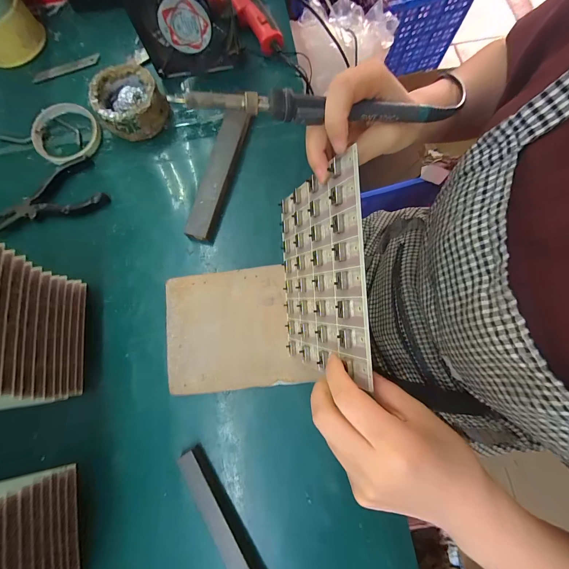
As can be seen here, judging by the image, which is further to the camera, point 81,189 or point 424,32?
point 424,32

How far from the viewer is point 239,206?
339 millimetres

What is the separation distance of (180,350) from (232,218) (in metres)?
0.168

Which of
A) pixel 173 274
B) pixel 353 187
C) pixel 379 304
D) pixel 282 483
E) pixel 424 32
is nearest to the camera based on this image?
pixel 353 187

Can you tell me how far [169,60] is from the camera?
35.8 centimetres

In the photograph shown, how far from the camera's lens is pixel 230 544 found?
0.256 meters

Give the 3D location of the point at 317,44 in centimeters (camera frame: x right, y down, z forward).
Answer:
(7.1, -51.9, 57.7)

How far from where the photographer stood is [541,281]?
14.8cm

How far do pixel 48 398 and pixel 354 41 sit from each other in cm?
84.5

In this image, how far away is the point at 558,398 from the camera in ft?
0.474

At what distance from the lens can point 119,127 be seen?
341 mm

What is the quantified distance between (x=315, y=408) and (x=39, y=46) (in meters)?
0.600

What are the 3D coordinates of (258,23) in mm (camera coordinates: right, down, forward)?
(-37, -363, 372)

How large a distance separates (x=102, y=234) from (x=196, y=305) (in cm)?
15.9

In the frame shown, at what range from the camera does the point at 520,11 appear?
1.333 m

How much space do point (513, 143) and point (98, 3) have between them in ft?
1.940

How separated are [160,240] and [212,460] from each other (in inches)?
10.19

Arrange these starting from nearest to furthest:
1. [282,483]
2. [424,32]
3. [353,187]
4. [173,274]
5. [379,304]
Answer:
[353,187], [282,483], [173,274], [379,304], [424,32]

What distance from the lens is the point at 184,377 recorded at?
0.943ft

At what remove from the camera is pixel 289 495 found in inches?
10.65

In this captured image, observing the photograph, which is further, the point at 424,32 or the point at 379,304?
the point at 424,32

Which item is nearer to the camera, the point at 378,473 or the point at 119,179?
the point at 378,473

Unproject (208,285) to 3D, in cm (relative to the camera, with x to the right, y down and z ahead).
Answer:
(-8.8, 0.1, 30.9)
